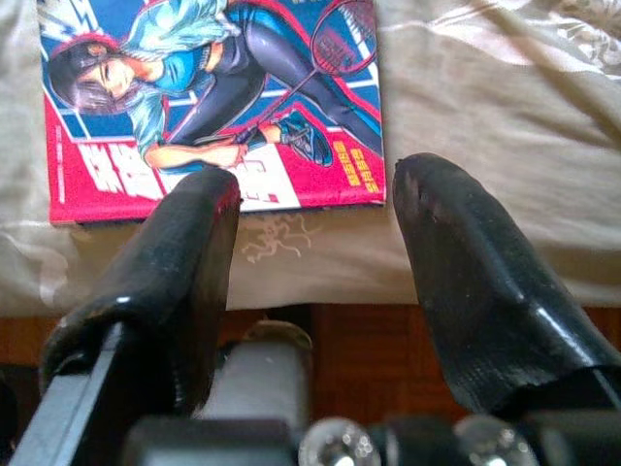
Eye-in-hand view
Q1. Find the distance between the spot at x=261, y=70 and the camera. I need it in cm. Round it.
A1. 22 cm.

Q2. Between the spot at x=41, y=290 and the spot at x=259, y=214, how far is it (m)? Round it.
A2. 0.16 m.

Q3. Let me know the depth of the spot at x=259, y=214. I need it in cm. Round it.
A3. 22 cm.

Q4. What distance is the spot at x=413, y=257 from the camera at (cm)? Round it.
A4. 9 cm.

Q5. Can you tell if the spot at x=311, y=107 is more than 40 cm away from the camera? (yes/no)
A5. No.

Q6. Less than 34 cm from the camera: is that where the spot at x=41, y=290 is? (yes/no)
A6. Yes.

